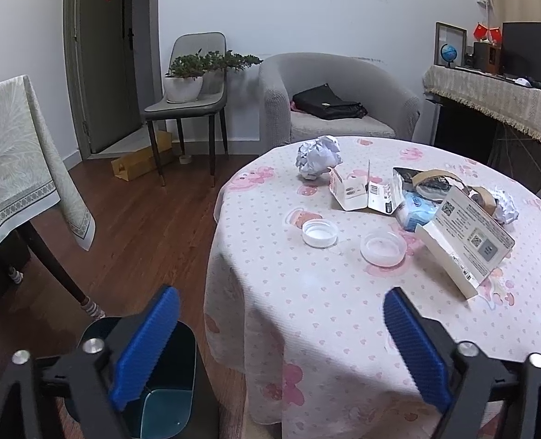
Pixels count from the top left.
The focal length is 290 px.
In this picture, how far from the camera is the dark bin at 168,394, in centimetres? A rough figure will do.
57 cm
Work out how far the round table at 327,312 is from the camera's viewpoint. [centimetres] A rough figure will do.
18 cm
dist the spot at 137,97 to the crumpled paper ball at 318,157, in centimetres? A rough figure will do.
292 cm
